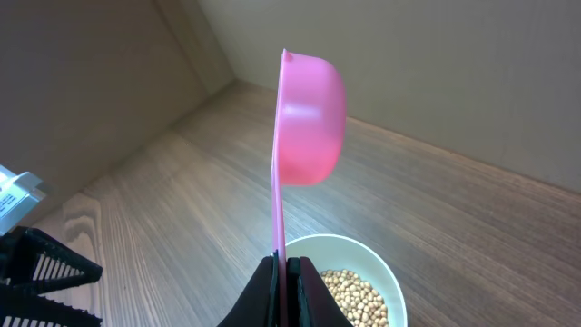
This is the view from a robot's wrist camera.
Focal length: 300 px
The distance from the camera to the surface at <480, 213> is 394 millimetres.
Relative to the camera, the surface at <288, 145> sits at a depth of 131 millimetres.
The camera is separated from the surface at <88, 184> by 847 millimetres.
Of the two, the surface at <241, 208> and the surface at <94, 212>, the one nearest the camera is the surface at <241, 208>.
